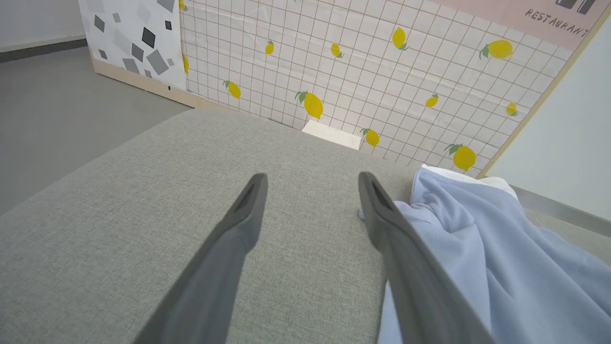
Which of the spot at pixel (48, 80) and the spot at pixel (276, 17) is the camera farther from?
spot at pixel (48, 80)
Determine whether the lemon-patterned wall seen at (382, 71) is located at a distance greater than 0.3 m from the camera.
yes
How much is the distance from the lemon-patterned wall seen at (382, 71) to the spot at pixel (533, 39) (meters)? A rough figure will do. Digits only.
0.41
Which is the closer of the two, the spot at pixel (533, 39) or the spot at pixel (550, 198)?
spot at pixel (533, 39)
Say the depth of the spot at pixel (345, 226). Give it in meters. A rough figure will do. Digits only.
0.25
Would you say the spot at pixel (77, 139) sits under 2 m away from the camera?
yes
